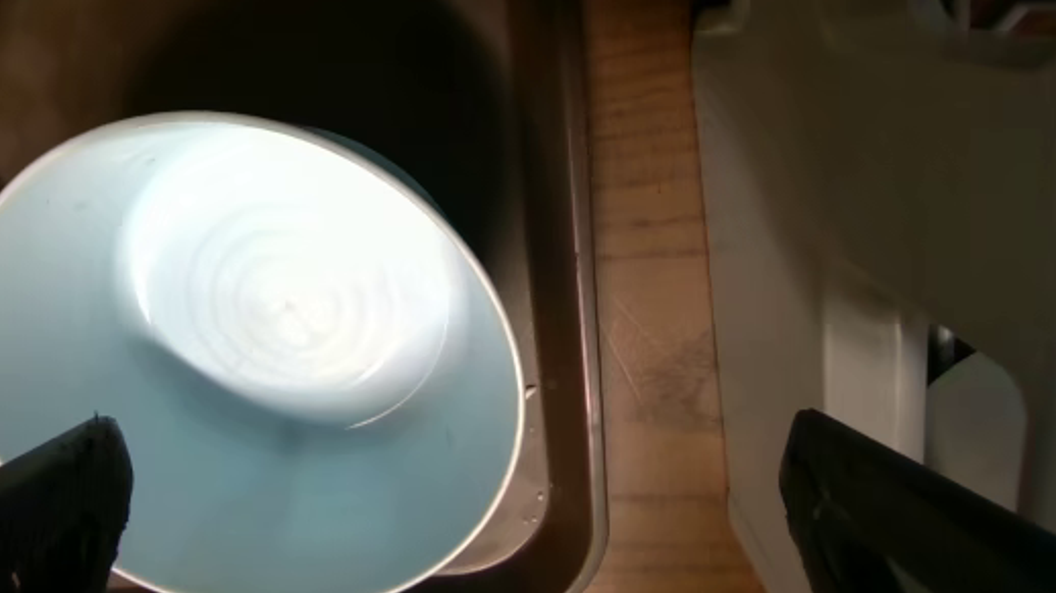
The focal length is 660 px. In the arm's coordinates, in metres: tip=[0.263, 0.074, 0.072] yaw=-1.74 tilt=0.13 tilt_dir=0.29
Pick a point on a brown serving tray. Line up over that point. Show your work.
Brown serving tray: at (341, 1)
Going straight down, the gripper lands at: (460, 278)
Gap right in the image ≈ -0.029 m
Gap up in the image ≈ 0.066 m
Image right, in the arm's axes = (cos(yaw), sin(yaw)) = (cos(-1.74), sin(-1.74)) = (-0.168, -0.986)
Image up, in the arm's axes = (-sin(yaw), cos(yaw)) = (0.986, -0.168)
Move = gap right × image right + gap up × image up = -0.029 × (-0.168, -0.986) + 0.066 × (0.986, -0.168) = (0.070, 0.018) m
Goal = tip + move = (0.263, 0.074) + (0.070, 0.018) = (0.333, 0.092) m
Length of the move = √(0.070² + 0.018²) = 0.072 m
Lined up already (within 0.02 m)? 0.072 ≥ 0.02, so no
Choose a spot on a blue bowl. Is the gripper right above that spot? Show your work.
Blue bowl: at (319, 490)
Going straight down, the gripper lands at: (460, 278)
Gap right in the image ≈ -0.037 m
Gap up in the image ≈ -0.058 m
Image right, in the arm's axes = (cos(yaw), sin(yaw)) = (cos(-1.74), sin(-1.74)) = (-0.168, -0.986)
Image up, in the arm's axes = (-sin(yaw), cos(yaw)) = (0.986, -0.168)
Move = gap right × image right + gap up × image up = -0.037 × (-0.168, -0.986) + (-0.058) × (0.986, -0.168) = (-0.051, 0.046) m
Goal = tip + move = (0.263, 0.074) + (-0.051, 0.046) = (0.212, 0.120) m
Length of the move = √((-0.051)² + 0.046²) = 0.069 m
Lined up (within 0.02 m)? 0.069 ≥ 0.02, so no
